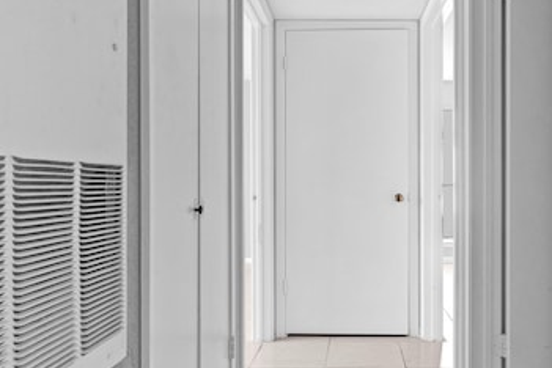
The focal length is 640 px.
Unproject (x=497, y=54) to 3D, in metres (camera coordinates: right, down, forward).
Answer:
(0.89, -0.52, 2.51)

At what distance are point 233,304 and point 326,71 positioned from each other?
2016 mm

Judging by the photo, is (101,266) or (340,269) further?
(340,269)

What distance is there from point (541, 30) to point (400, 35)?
5.91 feet

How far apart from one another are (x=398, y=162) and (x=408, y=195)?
23cm

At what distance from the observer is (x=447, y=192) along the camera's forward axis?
6.92 m

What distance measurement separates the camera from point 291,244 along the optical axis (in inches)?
168

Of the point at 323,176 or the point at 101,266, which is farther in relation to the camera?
the point at 323,176

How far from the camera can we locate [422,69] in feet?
13.5

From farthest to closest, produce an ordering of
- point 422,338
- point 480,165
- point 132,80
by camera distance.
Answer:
point 422,338, point 480,165, point 132,80

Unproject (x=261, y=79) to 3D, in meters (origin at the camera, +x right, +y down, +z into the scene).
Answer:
(-0.08, -0.66, 4.16)

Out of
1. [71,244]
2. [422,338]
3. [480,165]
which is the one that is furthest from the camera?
[422,338]

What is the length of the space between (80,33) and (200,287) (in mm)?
1095

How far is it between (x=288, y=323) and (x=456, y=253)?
182 centimetres

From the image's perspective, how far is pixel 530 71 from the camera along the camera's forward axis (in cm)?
243

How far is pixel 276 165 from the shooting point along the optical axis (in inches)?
168

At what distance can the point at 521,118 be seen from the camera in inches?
95.6

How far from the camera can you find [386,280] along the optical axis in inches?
165

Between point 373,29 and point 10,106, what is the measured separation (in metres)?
3.49

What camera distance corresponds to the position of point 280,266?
4.24 m

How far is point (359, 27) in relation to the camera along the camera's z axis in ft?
13.8

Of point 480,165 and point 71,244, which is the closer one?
point 71,244

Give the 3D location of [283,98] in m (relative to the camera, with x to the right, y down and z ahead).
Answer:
(0.06, -0.56, 4.25)
